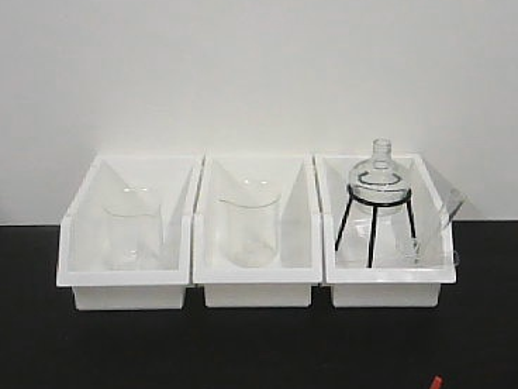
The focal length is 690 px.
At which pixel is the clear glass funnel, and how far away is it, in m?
(435, 205), 0.885 m
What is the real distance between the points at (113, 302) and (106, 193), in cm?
19.5
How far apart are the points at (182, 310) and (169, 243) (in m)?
0.156
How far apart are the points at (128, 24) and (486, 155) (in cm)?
54.0
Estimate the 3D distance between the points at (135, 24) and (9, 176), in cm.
30.4
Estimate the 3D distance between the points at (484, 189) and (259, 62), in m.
0.387
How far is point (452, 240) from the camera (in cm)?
82.7
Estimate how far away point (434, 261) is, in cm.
84.5
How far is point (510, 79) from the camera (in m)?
0.969
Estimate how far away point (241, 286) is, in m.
0.839
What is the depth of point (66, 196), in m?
1.025
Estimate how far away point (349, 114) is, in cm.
98.3
